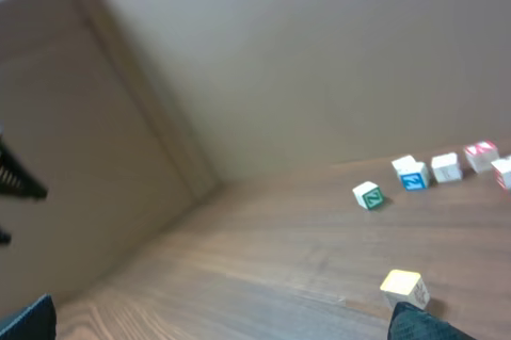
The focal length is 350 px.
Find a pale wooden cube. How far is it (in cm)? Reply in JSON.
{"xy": [445, 164], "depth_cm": 49.6}
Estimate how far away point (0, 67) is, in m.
0.834
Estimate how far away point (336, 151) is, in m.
0.778
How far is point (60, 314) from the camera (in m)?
0.846
